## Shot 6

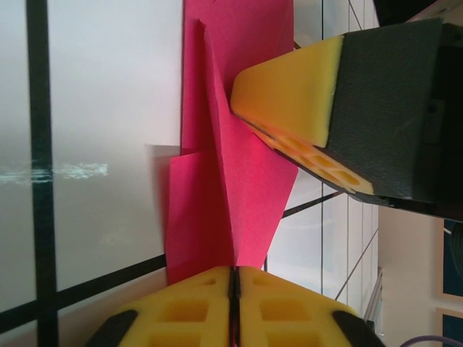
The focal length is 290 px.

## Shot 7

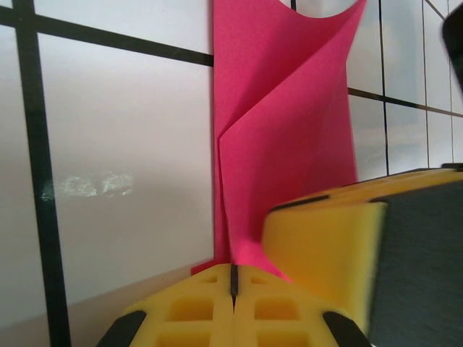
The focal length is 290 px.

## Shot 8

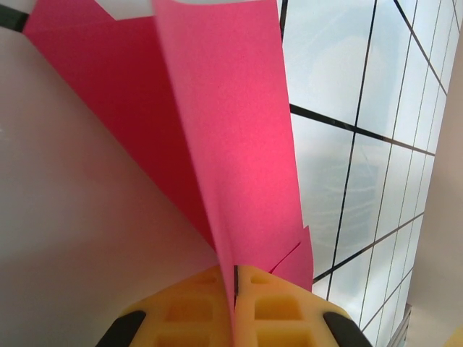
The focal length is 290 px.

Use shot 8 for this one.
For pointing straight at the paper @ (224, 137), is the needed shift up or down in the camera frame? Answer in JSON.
{"result": "up"}
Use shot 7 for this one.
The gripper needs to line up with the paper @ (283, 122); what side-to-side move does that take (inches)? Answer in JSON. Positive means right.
{"right_in": 0.8}
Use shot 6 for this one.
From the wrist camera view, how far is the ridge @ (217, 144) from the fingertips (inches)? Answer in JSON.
{"result_in": 1.8}
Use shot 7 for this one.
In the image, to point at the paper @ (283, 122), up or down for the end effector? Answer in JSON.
{"result": "up"}
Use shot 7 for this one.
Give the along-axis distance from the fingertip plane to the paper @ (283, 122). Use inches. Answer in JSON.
{"result_in": 1.8}
